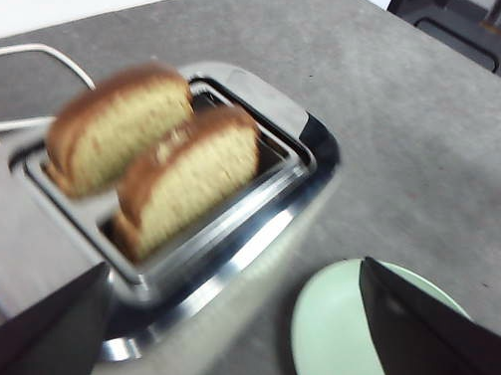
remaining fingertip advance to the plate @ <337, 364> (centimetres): 22
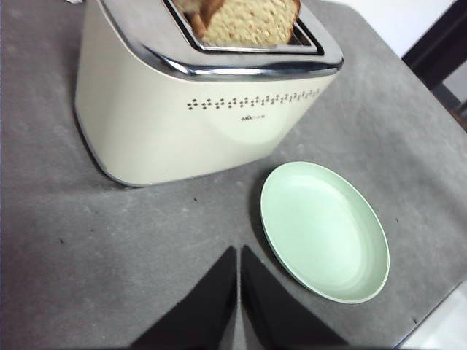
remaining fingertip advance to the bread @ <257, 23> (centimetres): 23
